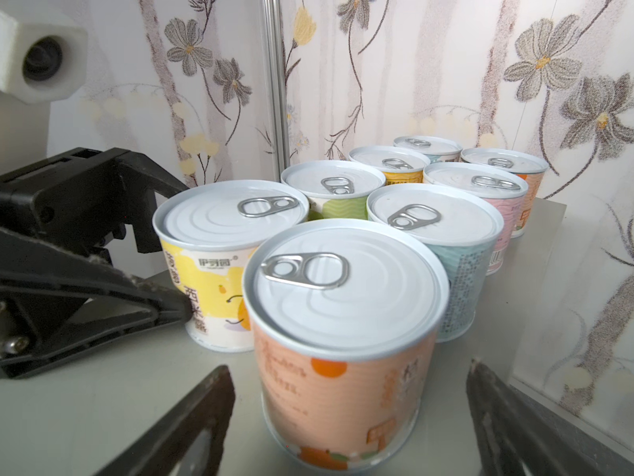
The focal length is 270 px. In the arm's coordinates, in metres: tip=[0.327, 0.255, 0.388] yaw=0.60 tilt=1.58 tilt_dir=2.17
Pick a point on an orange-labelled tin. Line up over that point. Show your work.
Orange-labelled tin: at (342, 304)
Going straight down, the gripper lands at: (346, 382)
Error right in the picture ≈ -0.002 m
Error up in the picture ≈ 0.008 m
Picture right, in the arm's axes = (cos(yaw), sin(yaw)) = (cos(0.60), sin(0.60)) = (0.825, 0.565)
Picture up, in the arm's axes = (-sin(yaw), cos(yaw)) = (-0.565, 0.825)
Move = error right · picture right + error up · picture up = -0.002 · (0.825, 0.565) + 0.008 · (-0.565, 0.825) = (-0.006, 0.005) m
New position = tip + move = (0.327, 0.255) + (-0.006, 0.005) = (0.321, 0.260) m
Length of the move = √((-0.006)² + 0.005²) = 0.008 m
Lined up already (within 0.02 m)? 0.008 < 0.02, so yes
